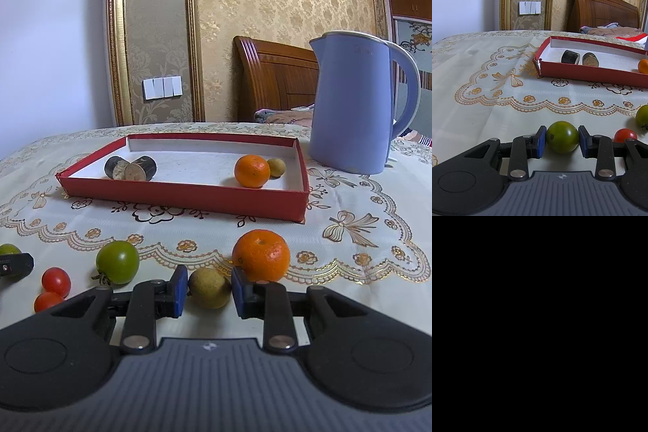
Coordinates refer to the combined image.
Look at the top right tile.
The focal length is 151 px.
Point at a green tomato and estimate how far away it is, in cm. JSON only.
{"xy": [562, 137], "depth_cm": 13.5}
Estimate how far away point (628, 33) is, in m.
1.435
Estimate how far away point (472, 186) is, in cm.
4.5
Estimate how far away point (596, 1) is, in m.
1.281
